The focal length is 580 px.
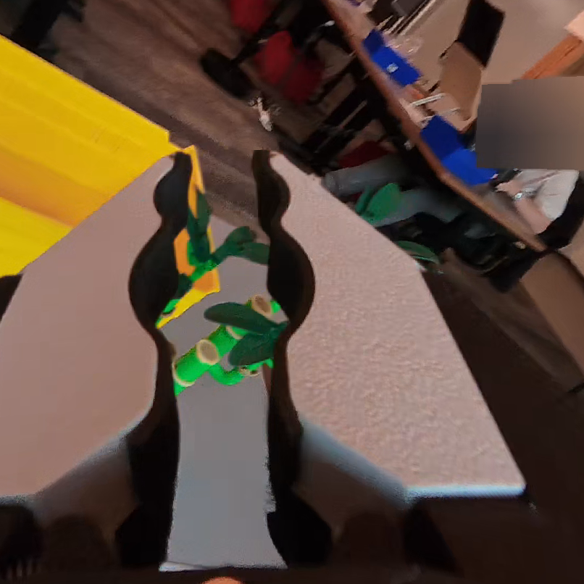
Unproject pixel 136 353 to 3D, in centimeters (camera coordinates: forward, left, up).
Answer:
(8.1, 2.2, -0.8)

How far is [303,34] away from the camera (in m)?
3.918

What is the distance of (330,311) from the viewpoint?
90mm

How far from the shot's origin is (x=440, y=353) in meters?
0.085

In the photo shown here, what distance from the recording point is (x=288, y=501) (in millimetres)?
506

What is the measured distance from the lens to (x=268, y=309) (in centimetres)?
35.5

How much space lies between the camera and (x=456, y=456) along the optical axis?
7.3 centimetres

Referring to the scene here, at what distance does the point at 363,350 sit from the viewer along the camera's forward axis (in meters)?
0.085

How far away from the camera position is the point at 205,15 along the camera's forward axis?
3933 mm

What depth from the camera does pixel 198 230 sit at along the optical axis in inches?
13.37
